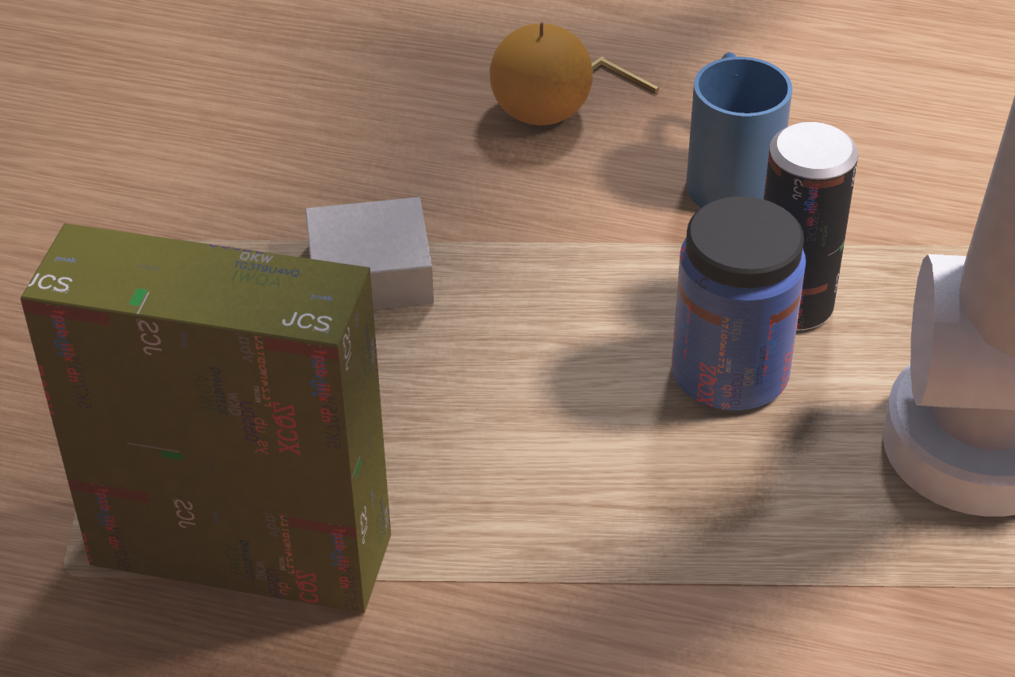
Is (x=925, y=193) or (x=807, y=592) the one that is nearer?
(x=807, y=592)

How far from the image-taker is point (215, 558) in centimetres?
104.0

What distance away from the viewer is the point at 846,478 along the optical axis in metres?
1.115

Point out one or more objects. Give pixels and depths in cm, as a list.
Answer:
- mug [731, 136]: 123.8 cm
- box [377, 246]: 121.5 cm

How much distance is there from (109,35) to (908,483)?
2.345 feet

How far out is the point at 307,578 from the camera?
3.394ft

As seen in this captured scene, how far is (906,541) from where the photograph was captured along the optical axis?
1.081m

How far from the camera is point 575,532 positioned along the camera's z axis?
3.568ft

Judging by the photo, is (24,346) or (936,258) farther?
(24,346)

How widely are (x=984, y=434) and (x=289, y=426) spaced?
405 mm

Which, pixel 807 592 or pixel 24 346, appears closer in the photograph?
pixel 807 592

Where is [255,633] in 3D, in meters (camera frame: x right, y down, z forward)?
(-0.140, 0.163, 1.039)

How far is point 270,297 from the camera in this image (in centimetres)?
92.2

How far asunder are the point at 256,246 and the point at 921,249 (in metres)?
0.448

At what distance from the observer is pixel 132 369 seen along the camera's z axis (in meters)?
0.943

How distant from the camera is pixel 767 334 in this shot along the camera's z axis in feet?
3.626

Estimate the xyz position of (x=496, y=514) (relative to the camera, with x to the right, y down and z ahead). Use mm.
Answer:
(-6, 103, 1098)

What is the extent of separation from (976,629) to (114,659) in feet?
1.559
